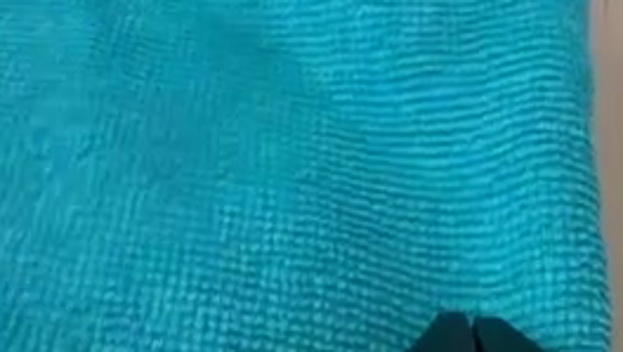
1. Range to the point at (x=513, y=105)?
13.4cm
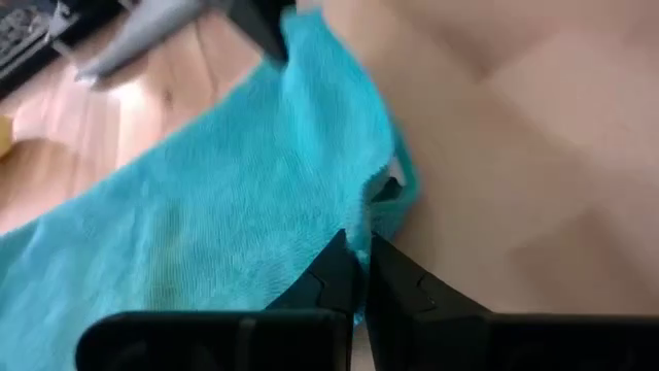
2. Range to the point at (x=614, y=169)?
10.9cm
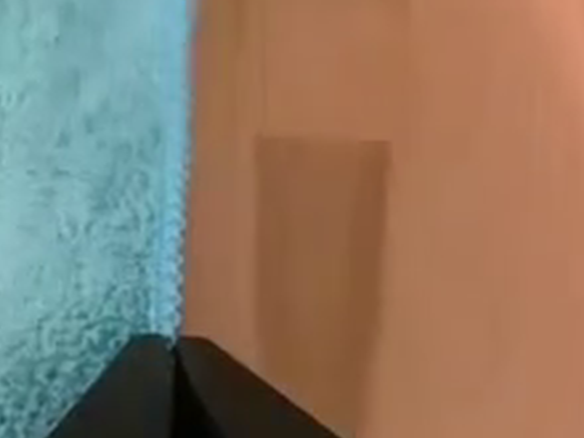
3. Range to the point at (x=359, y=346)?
19.7cm
